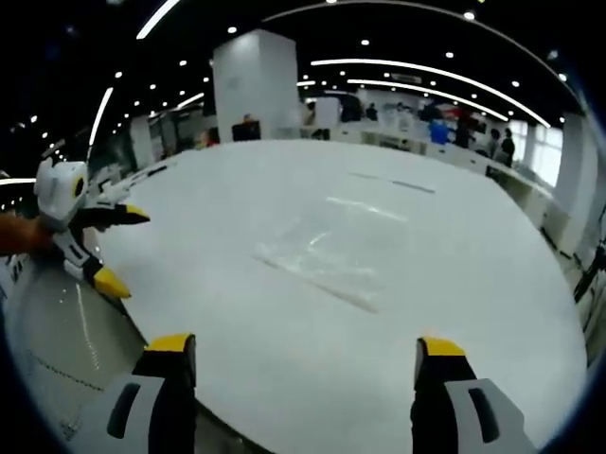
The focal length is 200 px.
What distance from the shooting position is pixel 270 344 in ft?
0.539

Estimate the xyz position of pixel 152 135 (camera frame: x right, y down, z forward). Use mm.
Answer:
(-3413, -2402, 3154)

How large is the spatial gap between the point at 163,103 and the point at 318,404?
17.880ft

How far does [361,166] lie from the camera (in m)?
0.604

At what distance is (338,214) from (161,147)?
4.951m

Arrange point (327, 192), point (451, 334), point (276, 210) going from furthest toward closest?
point (327, 192) > point (276, 210) > point (451, 334)

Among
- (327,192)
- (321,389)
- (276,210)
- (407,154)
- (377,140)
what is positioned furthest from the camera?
(377,140)

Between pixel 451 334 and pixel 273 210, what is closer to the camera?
pixel 451 334

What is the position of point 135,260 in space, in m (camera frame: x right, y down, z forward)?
(-0.290, 0.035, 0.259)

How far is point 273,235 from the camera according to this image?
30.3cm

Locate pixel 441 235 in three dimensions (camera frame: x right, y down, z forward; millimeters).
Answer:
(244, -10, 291)

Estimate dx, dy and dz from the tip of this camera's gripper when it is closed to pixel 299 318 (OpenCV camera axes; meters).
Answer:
(-0.014, 0.021, 0.060)

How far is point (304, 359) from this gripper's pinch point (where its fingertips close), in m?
0.055

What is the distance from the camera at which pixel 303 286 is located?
22.2cm

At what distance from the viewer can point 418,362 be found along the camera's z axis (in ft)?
0.248

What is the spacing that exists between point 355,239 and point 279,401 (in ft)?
0.761

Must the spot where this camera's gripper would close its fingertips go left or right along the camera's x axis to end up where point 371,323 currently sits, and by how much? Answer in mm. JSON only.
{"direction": "right", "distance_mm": 57}

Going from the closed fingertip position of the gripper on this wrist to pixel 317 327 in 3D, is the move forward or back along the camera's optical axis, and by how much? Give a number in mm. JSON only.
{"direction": "forward", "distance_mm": 51}

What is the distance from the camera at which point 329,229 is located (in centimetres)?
31.3

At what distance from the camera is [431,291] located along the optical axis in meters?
0.200

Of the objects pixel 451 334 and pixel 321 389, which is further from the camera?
pixel 451 334

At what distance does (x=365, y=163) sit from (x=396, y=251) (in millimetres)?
490

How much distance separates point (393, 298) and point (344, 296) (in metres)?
0.056

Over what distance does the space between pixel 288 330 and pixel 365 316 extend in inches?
3.05

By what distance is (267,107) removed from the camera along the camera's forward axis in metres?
2.237

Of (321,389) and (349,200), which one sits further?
(349,200)

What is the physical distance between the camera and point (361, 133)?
6.797ft
